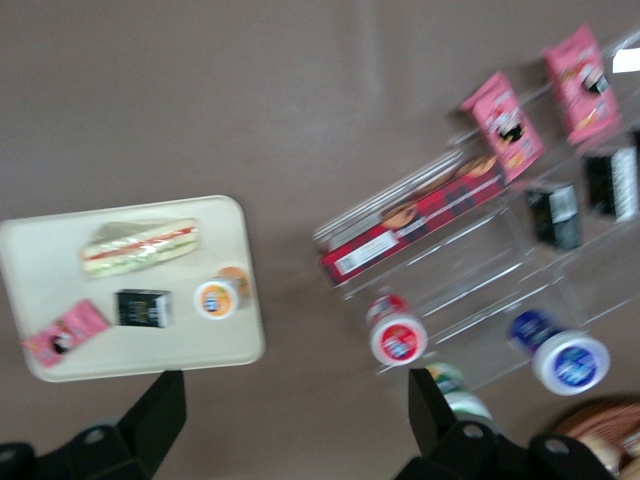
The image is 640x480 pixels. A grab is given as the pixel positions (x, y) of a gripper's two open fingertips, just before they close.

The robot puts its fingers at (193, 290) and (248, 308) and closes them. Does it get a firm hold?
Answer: Yes

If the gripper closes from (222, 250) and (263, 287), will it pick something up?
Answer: No

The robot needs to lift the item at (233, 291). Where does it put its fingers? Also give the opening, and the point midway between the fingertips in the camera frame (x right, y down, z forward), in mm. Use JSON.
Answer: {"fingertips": [[201, 274], [242, 310]], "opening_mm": 75, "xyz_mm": [-141, 72, 533]}

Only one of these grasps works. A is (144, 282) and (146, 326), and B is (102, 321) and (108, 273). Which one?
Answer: A

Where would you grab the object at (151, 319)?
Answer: [[141, 328], [165, 282]]

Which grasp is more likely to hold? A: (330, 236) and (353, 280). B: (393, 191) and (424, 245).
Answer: B

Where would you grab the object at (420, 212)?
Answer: [[393, 198], [419, 242]]

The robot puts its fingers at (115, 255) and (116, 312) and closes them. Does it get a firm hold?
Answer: No

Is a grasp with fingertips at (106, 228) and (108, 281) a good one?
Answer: Yes

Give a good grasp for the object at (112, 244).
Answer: [[103, 229], [128, 278]]

